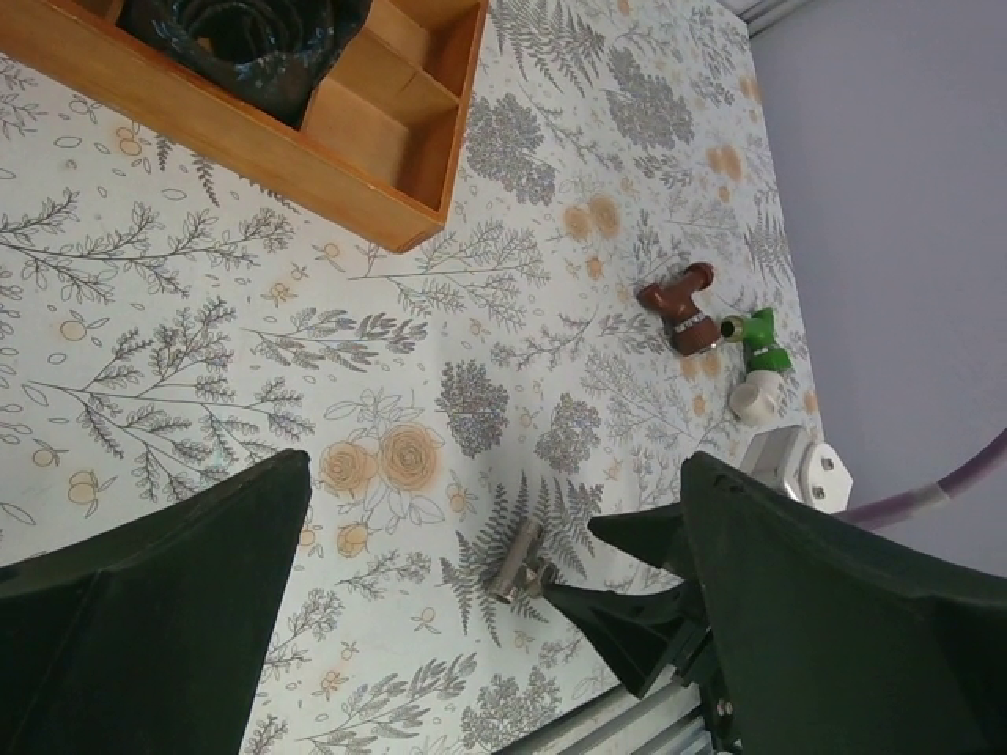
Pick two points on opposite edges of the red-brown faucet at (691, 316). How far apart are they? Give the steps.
Actual span ≈ 6.4 cm
Edges: (675, 283), (707, 348)
Span in pixels = √((707 − 675)² + (348 − 283)²) = 72 px
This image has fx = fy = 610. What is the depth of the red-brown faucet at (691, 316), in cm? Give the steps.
Distance from the camera = focal length × actual span / span in pixels = 610 × 6.4 / 72 = 54.2 cm
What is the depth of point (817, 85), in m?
0.796
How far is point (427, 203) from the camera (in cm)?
35.1
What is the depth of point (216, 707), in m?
0.102
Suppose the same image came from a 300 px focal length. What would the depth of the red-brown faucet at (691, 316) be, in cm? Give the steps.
Distance from the camera = focal length × actual span / span in pixels = 300 × 6.4 / 72 = 26.7 cm
